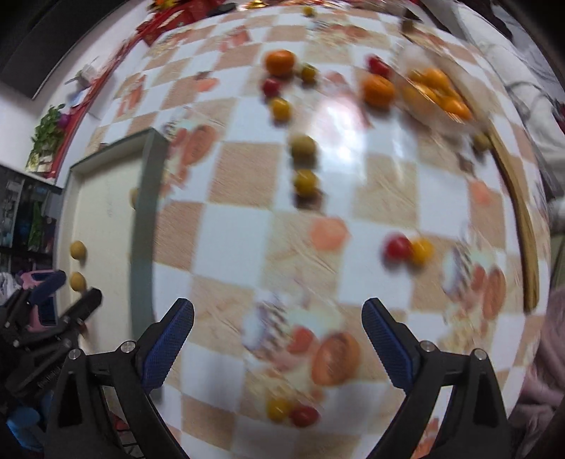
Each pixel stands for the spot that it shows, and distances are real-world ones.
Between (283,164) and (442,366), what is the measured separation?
0.598 ft

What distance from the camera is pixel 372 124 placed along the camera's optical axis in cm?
17.4

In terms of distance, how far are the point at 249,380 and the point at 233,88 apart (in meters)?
0.312

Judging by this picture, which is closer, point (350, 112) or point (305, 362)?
point (305, 362)

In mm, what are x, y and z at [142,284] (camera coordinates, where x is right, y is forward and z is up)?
(-129, 177, -42)

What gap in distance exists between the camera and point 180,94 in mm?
229

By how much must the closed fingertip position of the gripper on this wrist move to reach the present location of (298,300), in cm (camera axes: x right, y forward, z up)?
(1.6, 3.6, -1.0)

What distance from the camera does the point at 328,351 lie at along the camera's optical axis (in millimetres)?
155

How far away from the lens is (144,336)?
72mm

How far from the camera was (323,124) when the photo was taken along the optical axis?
0.599 ft

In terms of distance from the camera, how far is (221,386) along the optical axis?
0.165 metres

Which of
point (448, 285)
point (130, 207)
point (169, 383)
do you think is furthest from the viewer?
point (130, 207)

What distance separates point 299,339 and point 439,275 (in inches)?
5.14

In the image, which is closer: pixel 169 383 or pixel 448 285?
pixel 448 285

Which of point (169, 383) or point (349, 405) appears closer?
point (349, 405)

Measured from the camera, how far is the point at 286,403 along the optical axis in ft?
0.470

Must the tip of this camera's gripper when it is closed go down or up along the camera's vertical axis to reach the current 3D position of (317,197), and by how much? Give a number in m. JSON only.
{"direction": "up", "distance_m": 0.072}

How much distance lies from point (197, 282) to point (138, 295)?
0.061 metres

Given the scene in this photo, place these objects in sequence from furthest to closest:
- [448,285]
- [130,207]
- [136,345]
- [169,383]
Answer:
[130,207], [169,383], [448,285], [136,345]

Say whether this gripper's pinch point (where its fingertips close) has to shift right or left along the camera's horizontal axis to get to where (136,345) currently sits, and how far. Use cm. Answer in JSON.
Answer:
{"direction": "left", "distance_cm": 5.7}

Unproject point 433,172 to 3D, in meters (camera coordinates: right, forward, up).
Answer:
(0.146, 0.157, 0.064)

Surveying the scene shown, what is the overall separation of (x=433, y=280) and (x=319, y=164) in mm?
141

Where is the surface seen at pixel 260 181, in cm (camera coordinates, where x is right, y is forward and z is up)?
(-1.5, 18.6, 5.2)

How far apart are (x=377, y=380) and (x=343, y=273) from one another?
102mm

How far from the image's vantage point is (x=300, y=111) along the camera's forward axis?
0.189 m

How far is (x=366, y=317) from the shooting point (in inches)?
4.19

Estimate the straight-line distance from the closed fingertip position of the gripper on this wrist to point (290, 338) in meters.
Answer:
0.054
